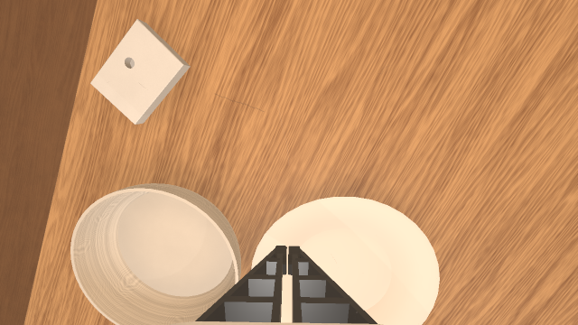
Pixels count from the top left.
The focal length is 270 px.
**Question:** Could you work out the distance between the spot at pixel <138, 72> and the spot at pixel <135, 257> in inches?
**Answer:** 6.8 inches

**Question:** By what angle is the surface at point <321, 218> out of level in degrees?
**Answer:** 20 degrees

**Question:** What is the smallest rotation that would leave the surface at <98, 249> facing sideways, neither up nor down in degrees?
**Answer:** 21 degrees

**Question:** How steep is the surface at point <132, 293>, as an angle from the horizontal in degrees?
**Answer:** 64 degrees

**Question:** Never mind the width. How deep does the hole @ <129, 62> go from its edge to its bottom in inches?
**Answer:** 0.3 inches

